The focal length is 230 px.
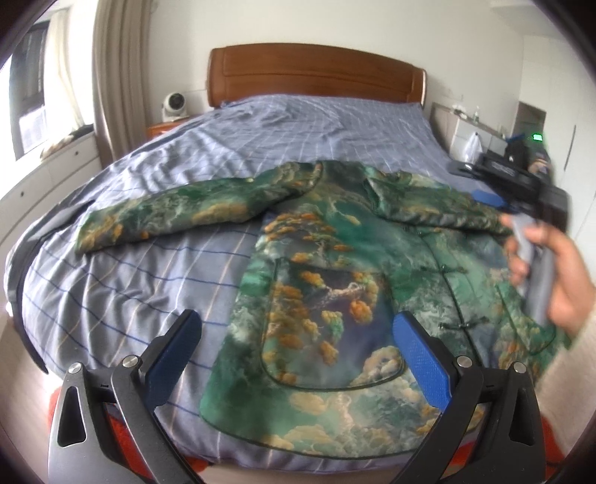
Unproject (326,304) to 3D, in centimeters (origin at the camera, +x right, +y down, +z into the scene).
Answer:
(3.2, 6.1, 24.1)

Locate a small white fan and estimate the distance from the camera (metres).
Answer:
[173, 106], 1.542 metres

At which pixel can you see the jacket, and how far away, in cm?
(335, 283), 26.3 cm

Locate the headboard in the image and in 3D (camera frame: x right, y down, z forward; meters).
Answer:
[316, 75], at (0.154, -1.358, 1.433)

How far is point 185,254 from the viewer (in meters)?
0.307

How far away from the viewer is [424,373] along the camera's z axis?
2.87 inches

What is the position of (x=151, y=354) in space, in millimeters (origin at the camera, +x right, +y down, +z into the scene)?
(-57, 42, 69)

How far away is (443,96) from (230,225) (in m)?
2.309

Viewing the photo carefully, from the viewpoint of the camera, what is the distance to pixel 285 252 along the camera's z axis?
0.948 ft

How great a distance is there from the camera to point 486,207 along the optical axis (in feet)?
1.373

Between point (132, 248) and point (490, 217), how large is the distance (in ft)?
2.362

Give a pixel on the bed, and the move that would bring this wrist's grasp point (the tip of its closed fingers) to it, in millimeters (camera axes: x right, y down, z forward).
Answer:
(130,298), offset (-223, 33, 116)

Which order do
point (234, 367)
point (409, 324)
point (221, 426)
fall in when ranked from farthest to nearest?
point (234, 367), point (221, 426), point (409, 324)

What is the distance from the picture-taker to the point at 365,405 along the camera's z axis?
16.0cm

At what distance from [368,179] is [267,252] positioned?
0.301 meters

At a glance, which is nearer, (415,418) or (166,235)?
(415,418)

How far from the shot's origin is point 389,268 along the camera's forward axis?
290 mm

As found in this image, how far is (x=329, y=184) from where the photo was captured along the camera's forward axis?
44.9 centimetres

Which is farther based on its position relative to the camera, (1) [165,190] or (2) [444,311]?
(1) [165,190]

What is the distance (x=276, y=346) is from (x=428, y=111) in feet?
7.554

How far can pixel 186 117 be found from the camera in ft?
5.350
